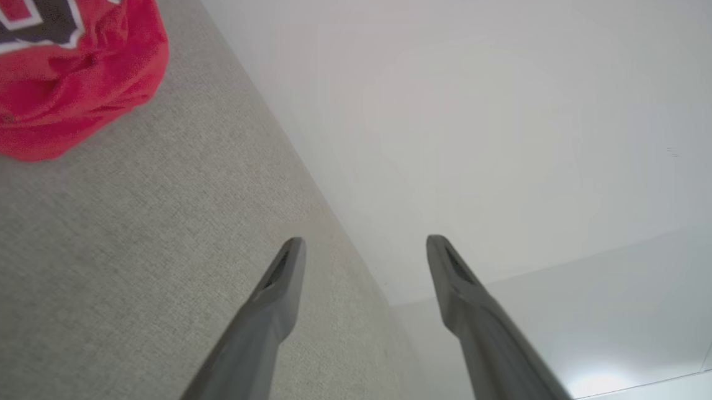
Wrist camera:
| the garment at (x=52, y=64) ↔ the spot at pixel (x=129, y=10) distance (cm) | 7.6 |
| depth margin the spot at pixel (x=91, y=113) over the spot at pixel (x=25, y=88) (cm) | 3.2 |
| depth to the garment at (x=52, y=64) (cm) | 13.1 |
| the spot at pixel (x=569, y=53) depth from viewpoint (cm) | 40.4 |
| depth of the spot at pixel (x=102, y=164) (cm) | 17.1 |
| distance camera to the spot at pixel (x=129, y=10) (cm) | 18.3 |
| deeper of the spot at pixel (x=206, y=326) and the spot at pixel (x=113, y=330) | spot at pixel (x=206, y=326) |
